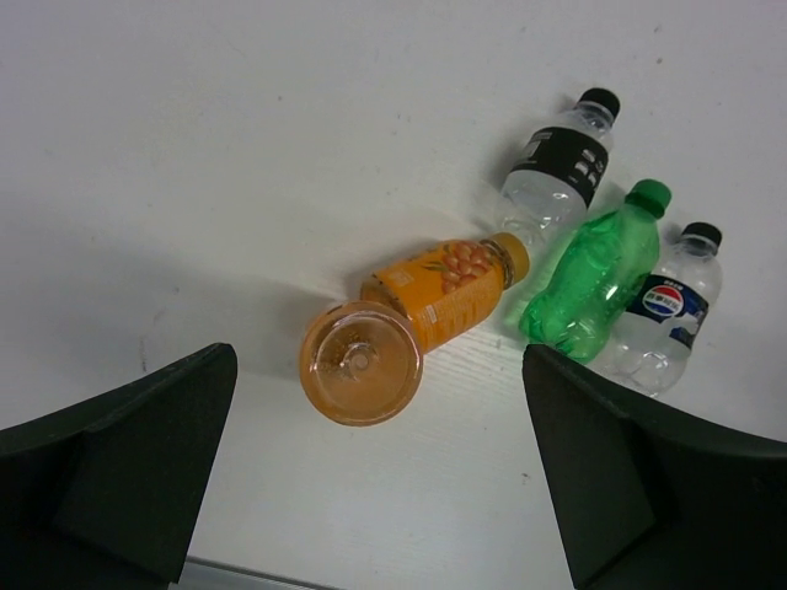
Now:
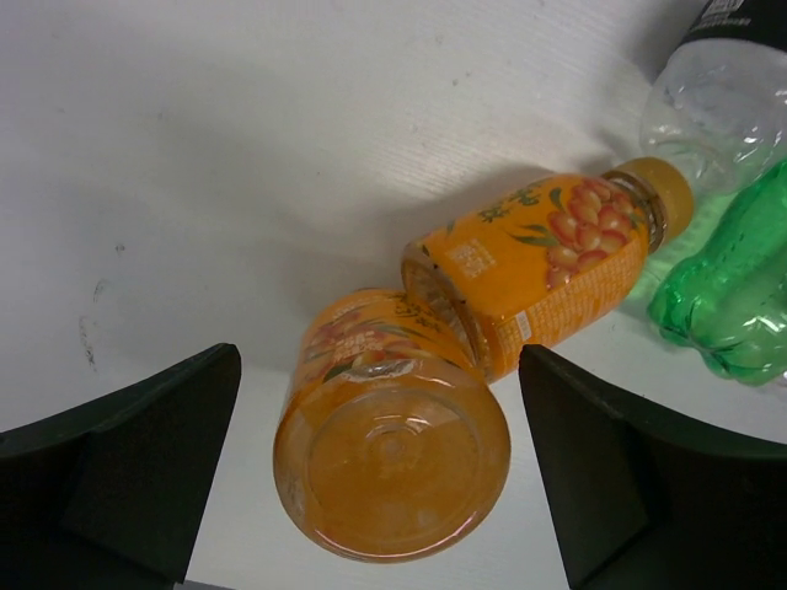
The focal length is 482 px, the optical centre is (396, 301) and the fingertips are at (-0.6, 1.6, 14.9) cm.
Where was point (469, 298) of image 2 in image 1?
[400, 297]
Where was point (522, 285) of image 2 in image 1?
[429, 291]
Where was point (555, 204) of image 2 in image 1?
[445, 251]
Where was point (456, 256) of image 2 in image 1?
[392, 277]
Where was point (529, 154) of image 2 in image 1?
[434, 234]
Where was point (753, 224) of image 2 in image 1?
[572, 275]
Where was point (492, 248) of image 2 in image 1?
[411, 273]
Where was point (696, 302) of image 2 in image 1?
[546, 322]
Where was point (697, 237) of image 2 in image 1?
[543, 285]
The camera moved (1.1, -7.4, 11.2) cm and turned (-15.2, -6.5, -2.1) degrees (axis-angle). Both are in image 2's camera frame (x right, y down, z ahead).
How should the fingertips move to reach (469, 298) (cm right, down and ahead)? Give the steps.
In image 1: (400, 297)
Lens distortion: small
Without the rotation = (400, 297) rotated by (15.2, 6.5, 2.1) degrees = (459, 166)
Shift in y = 166 - 298 = -132 px
Pixels from centre = 166 - 301 = -135 px
Depth = (focal length · move down - pixels from centre · move ahead) / shift = (482 · (-7.4) - (-135) · 11.2) / (-132) = (-3566.8 - (-1512)) / (-132) = -2054.8 / (-132) = 15.6 cm
Right of the camera = (x - centre x) · depth / focal length = (469 - 396) · 15.6 / 482 = 2.4 cm
Down from the camera = (y - centre y) · depth / focal length = (298 - 301) · 15.6 / 482 = -0.1 cm
Offset = (right, down, depth) - fingertips = (2.4, -0.1, 15.6) - (-0.6, 1.6, 14.9) = (3.0, -1.7, 0.7) cm
Between the fingers? no
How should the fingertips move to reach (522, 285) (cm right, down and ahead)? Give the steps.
In image 1: (429, 291)
Lens distortion: small
Without the rotation = (429, 291) rotated by (15.2, 6.5, 2.1) degrees = (490, 160)
Shift in y = 160 - 285 = -125 px
Pixels from centre = 160 - 301 = -141 px
Depth = (focal length · move down - pixels from centre · move ahead) / shift = (482 · (-7.4) - (-141) · 11.2) / (-125) = (-3566.8 - (-1579.2)) / (-125) = -1987.6 / (-125) = 15.9 cm
Right of the camera = (x - centre x) · depth / focal length = (522 - 396) · 15.9 / 482 = 4.2 cm
Down from the camera = (y - centre y) · depth / focal length = (285 - 301) · 15.9 / 482 = -0.5 cm
Offset = (right, down, depth) - fingertips = (4.2, -0.5, 15.9) - (-0.6, 1.6, 14.9) = (4.8, -2.1, 1.0) cm
Between the fingers? no
